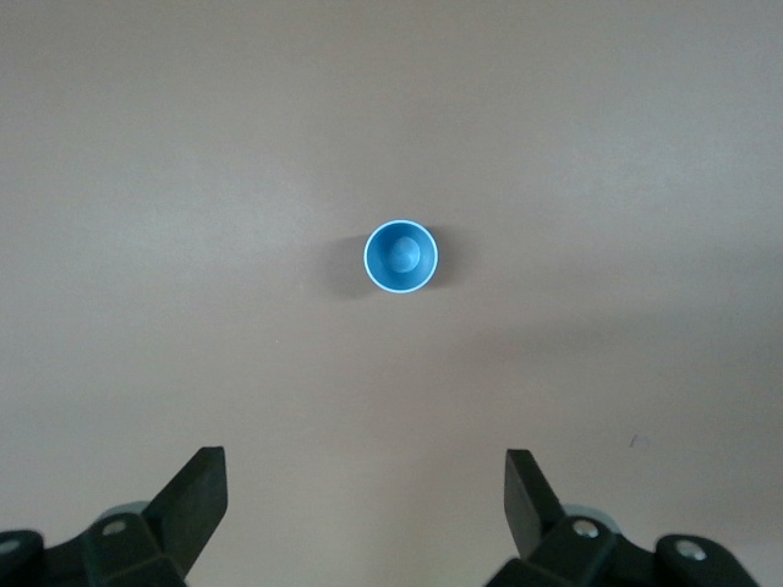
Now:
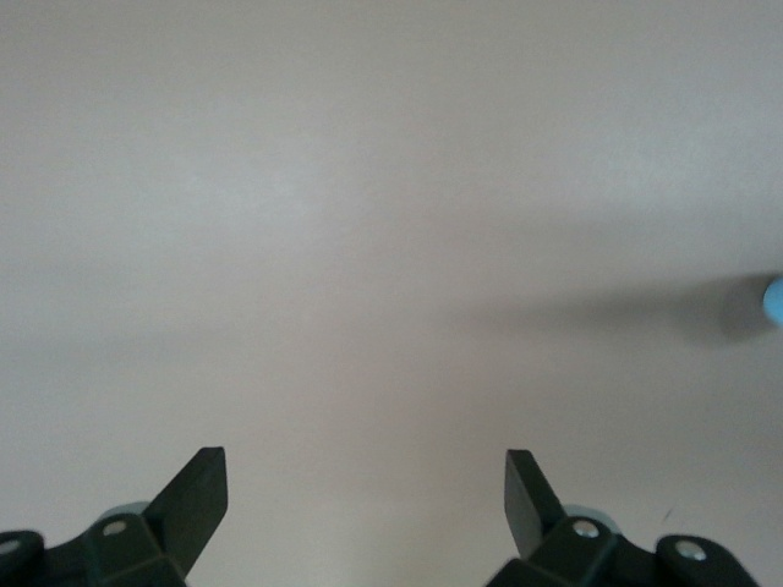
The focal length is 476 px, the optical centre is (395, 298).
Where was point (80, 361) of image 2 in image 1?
[101, 337]
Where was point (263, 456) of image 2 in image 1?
[273, 413]
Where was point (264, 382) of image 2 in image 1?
[271, 343]
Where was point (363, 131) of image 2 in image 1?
[346, 117]
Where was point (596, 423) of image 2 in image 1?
[564, 358]
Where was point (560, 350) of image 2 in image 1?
[528, 295]
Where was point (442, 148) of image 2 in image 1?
[413, 128]
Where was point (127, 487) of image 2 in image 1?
[148, 453]
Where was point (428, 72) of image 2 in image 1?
[397, 66]
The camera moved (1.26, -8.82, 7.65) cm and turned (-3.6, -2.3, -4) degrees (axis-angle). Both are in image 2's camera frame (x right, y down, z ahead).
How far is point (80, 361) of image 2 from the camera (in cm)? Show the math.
Match in image 1: (101, 337)
Lens distortion: small
With the camera's turn undone = (101, 337) rotated by (3.6, 2.3, 4) degrees = (126, 287)
Parallax in y = 287 - 361 = -74 px
Pixels from centre = 287 - 298 = -11 px
Depth = (focal length * move down - pixels from centre * move ahead) / parallax = (476 * (-8.82) - (-11) * 7.65) / (-74) = (-4198.32 - (-84.15)) / (-74) = -4114.17 / (-74) = 55.6 cm
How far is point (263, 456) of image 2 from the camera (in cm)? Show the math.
Match in image 1: (273, 413)
Lens distortion: small
With the camera's turn undone = (273, 413) rotated by (3.6, 2.3, 4) degrees = (288, 373)
Parallax in y = 373 - 456 = -83 px
Pixels from centre = 373 - 298 = 75 px
Depth = (focal length * move down - pixels from centre * move ahead) / parallax = (476 * (-8.82) - 75 * 7.65) / (-83) = (-4198.32 - 573.75) / (-83) = -4772.07 / (-83) = 57.5 cm
